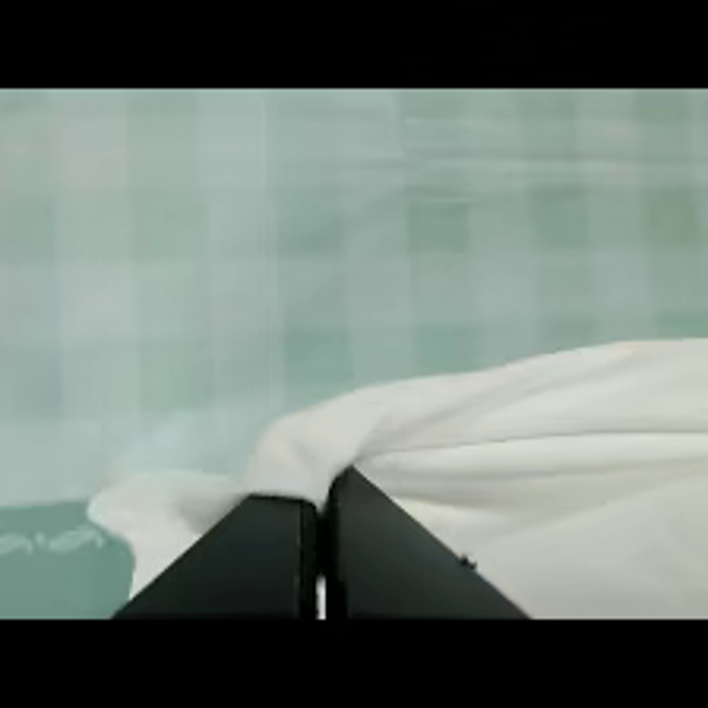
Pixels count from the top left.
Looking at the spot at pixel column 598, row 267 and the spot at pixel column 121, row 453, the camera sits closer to the spot at pixel column 121, row 453.
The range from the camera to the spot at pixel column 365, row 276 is 43.8 centimeters.
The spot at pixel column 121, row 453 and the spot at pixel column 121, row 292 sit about 8.6 centimeters from each other.
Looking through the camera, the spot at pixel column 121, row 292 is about 40.7 centimeters away.
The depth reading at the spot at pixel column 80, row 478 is 39.3 centimeters.
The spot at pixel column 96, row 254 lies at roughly 40.7 centimeters from the camera.
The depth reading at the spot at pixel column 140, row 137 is 41.8 centimeters.
